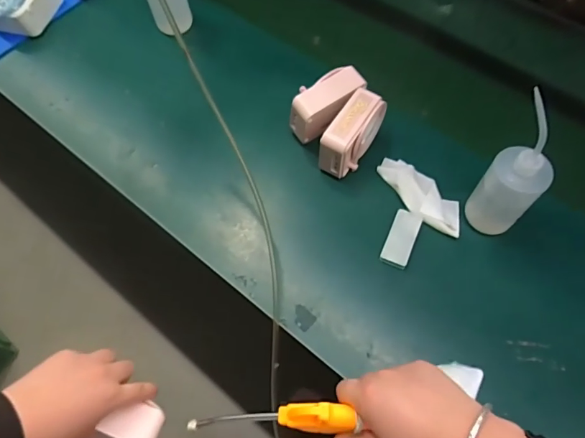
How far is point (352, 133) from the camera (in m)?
0.69
